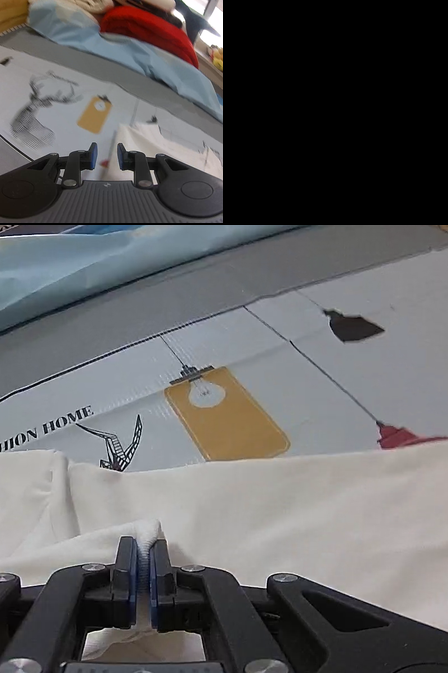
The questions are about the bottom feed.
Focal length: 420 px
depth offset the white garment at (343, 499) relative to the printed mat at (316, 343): -11 centimetres
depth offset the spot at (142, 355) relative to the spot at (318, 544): 15 centimetres
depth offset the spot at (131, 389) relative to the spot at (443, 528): 12 centimetres
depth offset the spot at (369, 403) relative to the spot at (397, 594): 10 centimetres
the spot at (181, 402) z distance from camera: 33 centimetres
